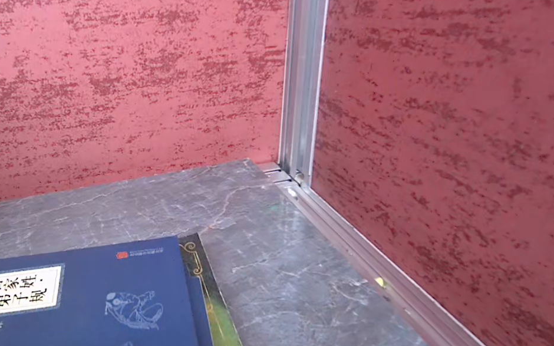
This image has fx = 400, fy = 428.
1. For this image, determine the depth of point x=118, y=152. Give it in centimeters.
48.0
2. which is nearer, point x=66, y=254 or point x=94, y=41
point x=66, y=254
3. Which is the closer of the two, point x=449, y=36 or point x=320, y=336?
point x=320, y=336
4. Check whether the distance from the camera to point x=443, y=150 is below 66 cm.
Yes.
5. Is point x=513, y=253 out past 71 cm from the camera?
No.
